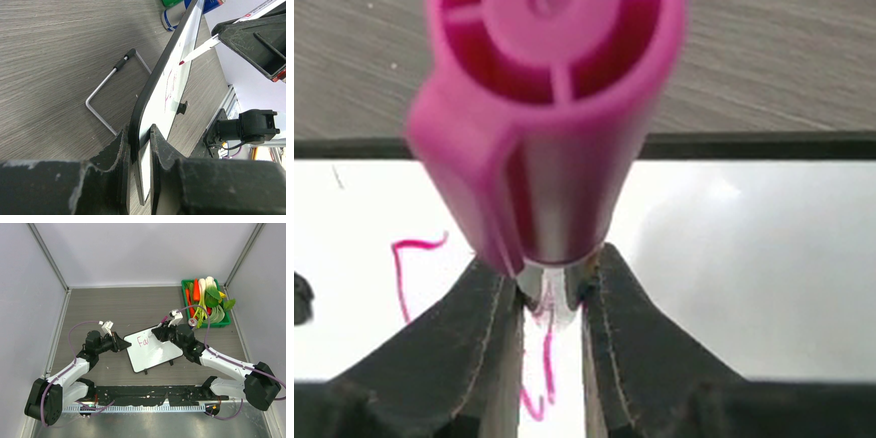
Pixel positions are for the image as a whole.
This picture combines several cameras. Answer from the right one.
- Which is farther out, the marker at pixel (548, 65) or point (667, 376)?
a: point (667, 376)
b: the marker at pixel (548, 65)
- a
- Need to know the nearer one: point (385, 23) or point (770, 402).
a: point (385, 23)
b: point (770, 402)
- b
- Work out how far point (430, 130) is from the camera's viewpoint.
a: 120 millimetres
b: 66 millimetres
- b
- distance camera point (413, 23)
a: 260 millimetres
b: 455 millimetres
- b
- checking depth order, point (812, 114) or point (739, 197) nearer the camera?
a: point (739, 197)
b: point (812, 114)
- a
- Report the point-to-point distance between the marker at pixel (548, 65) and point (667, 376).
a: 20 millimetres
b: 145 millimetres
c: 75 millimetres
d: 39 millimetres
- d
